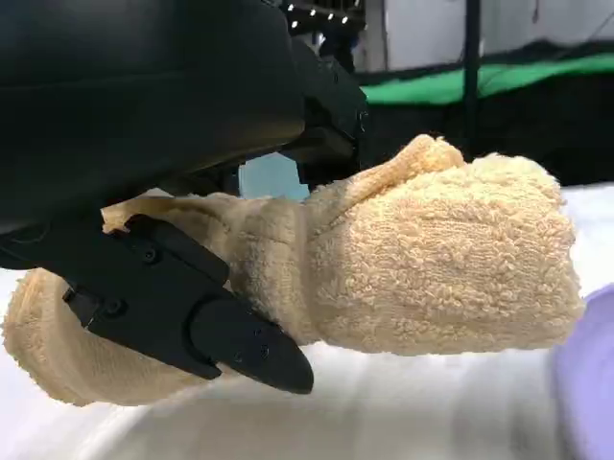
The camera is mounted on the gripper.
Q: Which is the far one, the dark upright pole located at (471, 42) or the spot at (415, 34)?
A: spot at (415, 34)
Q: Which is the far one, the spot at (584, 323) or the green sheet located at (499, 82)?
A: green sheet located at (499, 82)
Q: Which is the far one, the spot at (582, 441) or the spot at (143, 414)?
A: spot at (143, 414)
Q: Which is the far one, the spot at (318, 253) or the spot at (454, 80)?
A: spot at (454, 80)
